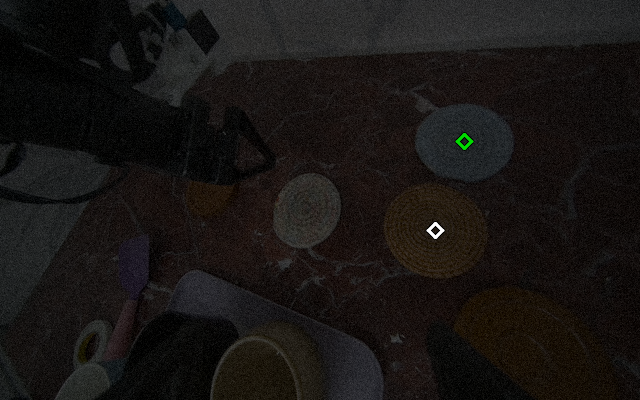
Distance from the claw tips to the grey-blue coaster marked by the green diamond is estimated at 29.9 centimeters.
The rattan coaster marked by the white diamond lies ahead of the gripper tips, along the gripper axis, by 15.6 centimeters.
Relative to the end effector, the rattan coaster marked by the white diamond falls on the right.
